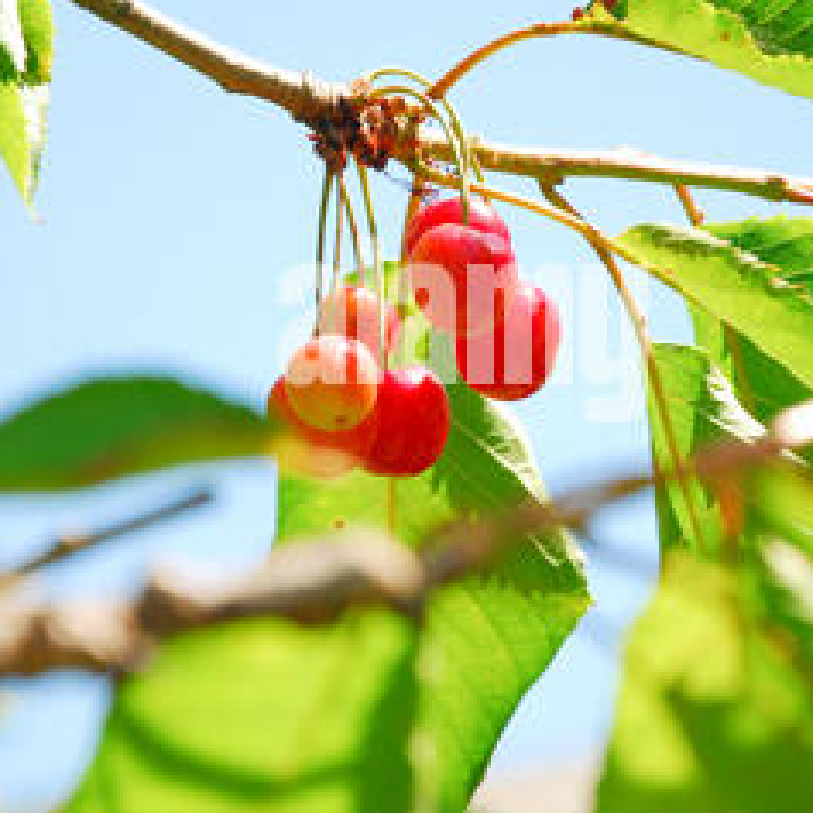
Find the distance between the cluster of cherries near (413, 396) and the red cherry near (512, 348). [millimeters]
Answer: 27 mm.
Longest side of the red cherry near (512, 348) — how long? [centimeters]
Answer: 2.1 cm.
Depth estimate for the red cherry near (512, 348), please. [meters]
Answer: 0.375 m.
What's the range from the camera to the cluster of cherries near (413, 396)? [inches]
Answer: 14.0 in.
